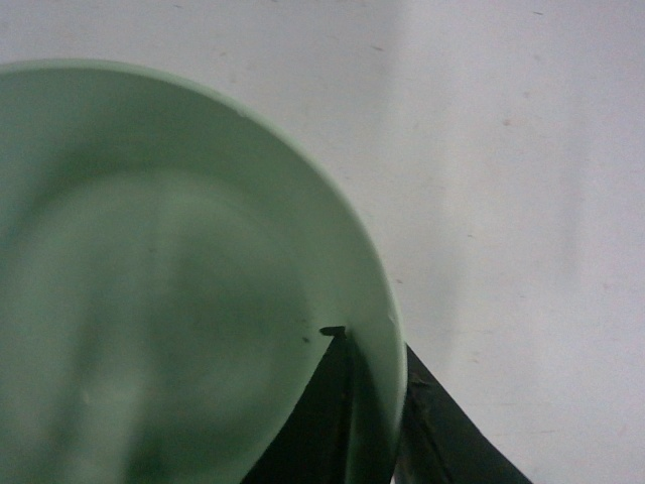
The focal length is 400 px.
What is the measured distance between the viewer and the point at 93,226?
10.9 centimetres

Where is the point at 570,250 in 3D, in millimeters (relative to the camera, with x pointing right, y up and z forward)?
(77, 0, 130)

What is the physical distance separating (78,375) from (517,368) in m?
0.129

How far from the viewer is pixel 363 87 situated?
4.96 inches

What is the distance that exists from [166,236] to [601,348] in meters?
0.138

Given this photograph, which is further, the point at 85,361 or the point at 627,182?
the point at 627,182

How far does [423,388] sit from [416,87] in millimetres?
94

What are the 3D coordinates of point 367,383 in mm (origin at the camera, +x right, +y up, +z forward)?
(8, -28, 84)

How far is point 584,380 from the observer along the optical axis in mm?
129

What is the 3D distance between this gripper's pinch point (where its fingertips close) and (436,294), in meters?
0.034

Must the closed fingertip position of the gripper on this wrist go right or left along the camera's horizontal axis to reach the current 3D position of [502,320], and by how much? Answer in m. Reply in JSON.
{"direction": "right", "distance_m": 0.045}

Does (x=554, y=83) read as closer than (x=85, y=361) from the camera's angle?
No

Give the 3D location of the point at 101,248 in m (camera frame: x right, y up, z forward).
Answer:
(-0.063, 0.000, 0.110)

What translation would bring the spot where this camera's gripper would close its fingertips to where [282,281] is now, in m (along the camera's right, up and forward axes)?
(-0.022, 0.014, 0.010)

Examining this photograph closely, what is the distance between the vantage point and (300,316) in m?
0.111

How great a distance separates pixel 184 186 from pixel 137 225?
0.017 metres

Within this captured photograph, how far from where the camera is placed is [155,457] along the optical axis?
0.110 m

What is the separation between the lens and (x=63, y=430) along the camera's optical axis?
111 mm

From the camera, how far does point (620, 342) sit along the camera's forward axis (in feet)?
0.427

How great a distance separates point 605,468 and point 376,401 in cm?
9.7

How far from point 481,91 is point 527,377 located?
0.303 feet

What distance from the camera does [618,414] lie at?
12.8cm

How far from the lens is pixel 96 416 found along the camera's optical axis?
11.1 cm

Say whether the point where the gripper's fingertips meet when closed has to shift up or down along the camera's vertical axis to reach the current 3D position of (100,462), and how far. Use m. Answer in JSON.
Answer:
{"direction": "down", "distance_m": 0.035}

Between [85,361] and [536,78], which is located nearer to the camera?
[85,361]
